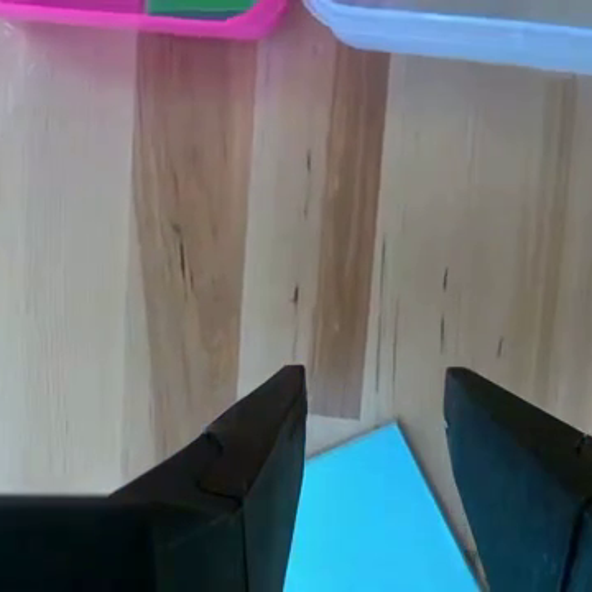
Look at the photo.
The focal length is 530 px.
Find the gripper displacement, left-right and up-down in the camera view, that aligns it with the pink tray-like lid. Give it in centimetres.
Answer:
4.0 centimeters to the left, then 7.8 centimeters up.
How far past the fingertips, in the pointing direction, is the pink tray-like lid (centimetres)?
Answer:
About 8.1 centimeters.
